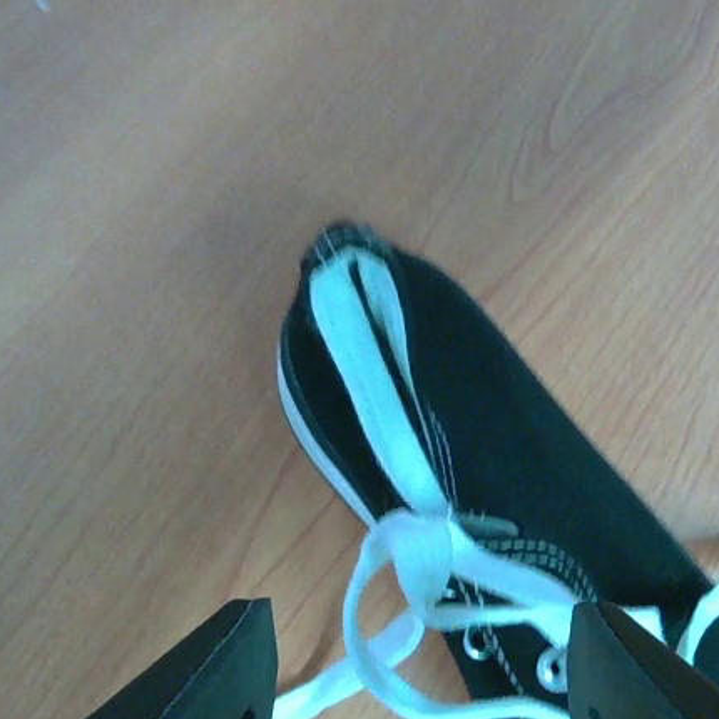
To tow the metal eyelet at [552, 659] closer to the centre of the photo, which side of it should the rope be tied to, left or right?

Left.

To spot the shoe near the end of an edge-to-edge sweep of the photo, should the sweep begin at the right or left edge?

Left.

